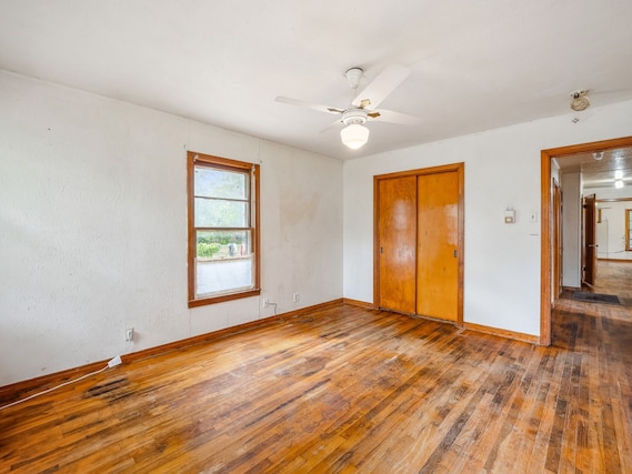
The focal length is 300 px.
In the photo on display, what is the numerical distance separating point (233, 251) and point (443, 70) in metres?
3.04

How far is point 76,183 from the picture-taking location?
2.74 m

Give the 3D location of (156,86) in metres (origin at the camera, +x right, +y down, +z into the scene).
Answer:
(-1.42, -1.34, 2.66)

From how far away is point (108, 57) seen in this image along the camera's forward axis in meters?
2.23

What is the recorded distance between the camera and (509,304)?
3796 mm

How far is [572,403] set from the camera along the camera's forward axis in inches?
91.6

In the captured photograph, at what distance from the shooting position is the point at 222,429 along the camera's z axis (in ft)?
6.61

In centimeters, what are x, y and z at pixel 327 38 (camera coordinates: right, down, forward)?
(7, -131, 200)

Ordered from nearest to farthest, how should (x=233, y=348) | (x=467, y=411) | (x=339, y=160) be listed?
(x=467, y=411), (x=233, y=348), (x=339, y=160)

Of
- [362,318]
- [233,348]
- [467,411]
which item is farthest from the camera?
[362,318]

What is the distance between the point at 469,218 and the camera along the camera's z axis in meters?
4.12

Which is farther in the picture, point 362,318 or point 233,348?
point 362,318

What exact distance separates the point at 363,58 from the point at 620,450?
9.81 ft

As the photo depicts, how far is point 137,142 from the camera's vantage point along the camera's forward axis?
10.2 ft

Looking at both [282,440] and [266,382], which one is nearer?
[282,440]

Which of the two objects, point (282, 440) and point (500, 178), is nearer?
point (282, 440)

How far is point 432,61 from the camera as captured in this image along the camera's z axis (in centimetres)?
228

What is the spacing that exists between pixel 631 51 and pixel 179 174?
404 centimetres

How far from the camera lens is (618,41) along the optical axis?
208 centimetres

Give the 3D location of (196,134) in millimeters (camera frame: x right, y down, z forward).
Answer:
(-1412, -1200, 3539)

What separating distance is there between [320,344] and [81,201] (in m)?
2.82

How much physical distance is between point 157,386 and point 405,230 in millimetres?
3813

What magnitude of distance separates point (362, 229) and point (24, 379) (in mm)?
4491
